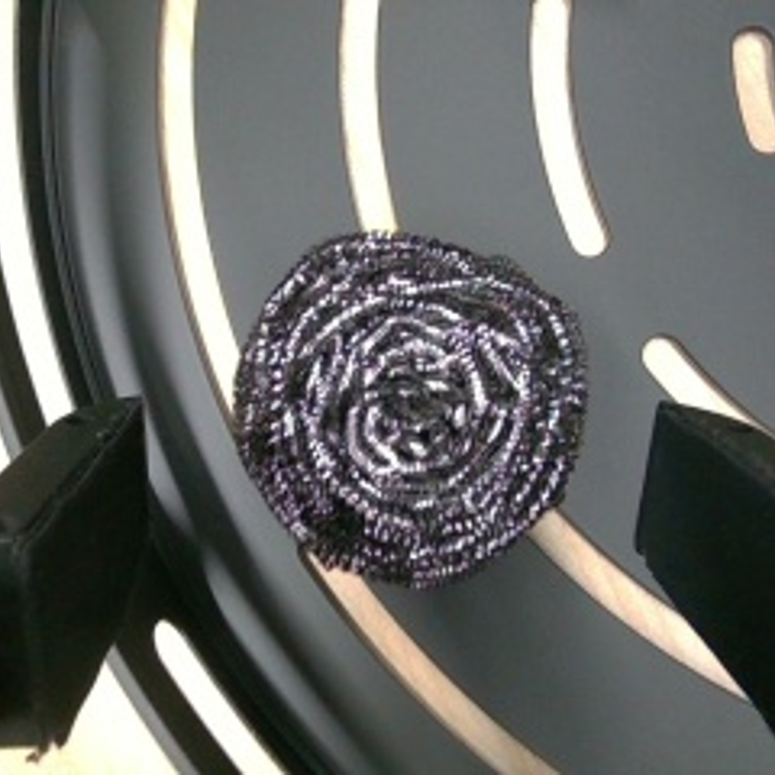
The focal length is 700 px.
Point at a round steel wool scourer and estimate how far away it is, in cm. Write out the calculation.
Position in the image: (414, 372)
Opposite edges: (239, 368), (577, 452)
Size in the image = √((577 - 239)² + (452 - 368)²) = 348 px
Physical size ≈ 5.6 cm
Distance = focal length × physical size / size in the image = 700 × 5.6 / 348 = 11.3 cm
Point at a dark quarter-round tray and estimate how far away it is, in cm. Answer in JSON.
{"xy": [247, 127], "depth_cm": 15.2}
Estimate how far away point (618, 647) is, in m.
0.14
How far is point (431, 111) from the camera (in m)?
0.15
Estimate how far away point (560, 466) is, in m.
0.11
